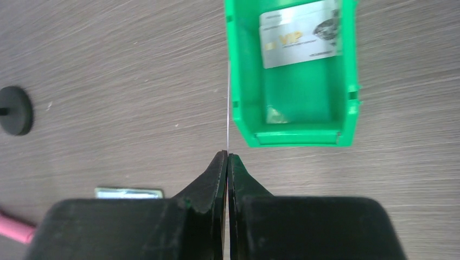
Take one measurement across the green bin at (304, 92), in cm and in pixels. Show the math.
Real size ≈ 12.1 cm
Opposite edges: (230, 73), (357, 72)
Apparent size = √((357 − 230)² + (73 − 72)²) = 127 px
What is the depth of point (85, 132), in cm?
45.0
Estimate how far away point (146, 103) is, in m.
0.389
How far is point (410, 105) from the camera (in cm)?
26.0
